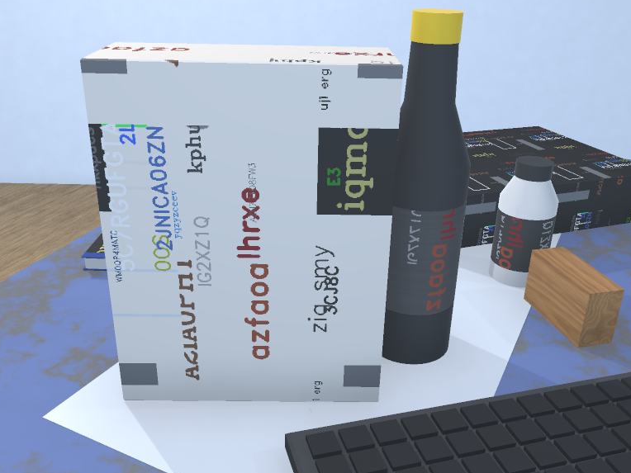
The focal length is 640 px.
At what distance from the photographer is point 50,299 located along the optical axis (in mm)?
521

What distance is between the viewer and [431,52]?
0.38 metres

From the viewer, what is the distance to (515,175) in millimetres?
534

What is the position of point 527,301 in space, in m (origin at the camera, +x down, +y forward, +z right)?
(0.054, 0.530, 0.175)

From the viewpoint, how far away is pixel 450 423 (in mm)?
367

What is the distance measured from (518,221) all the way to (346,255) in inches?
8.87

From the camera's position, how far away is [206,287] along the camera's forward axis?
0.37 metres

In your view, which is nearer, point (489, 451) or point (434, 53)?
point (489, 451)

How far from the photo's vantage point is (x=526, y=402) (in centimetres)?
38.5

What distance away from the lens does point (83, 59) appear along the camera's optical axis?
0.32 m

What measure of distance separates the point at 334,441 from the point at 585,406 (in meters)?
0.16

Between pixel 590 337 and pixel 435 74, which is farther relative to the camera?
pixel 590 337

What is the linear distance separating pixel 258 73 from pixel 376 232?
108 millimetres

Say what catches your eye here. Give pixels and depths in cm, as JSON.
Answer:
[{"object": "bottle", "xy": [427, 196], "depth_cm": 39.6}, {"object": "block", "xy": [573, 296], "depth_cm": 47.0}, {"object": "box", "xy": [245, 216], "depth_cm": 35.5}]

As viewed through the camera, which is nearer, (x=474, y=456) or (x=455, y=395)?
(x=474, y=456)

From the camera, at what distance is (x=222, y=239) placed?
36.1cm

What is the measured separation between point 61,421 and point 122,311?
78mm

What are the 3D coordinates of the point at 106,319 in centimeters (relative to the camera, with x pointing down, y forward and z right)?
(6.4, 49.4, -16.0)
